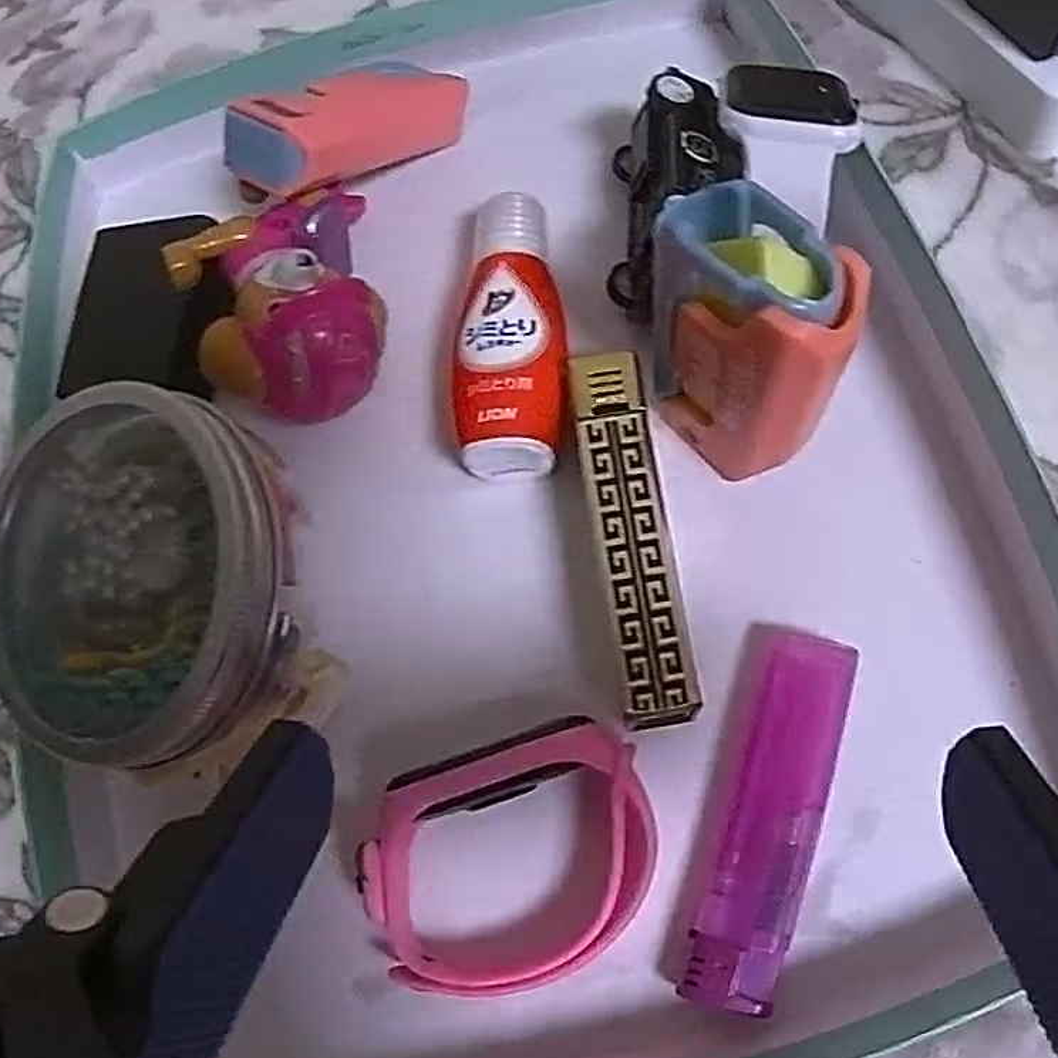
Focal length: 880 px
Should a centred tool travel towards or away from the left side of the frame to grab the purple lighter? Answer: away from
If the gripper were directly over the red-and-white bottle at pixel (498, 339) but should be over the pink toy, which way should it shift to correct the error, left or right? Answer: left
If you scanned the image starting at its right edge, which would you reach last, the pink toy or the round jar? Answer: the round jar
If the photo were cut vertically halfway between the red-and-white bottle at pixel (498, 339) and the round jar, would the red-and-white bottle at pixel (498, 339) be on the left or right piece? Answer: right
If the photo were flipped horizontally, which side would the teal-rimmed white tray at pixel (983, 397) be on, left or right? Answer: left
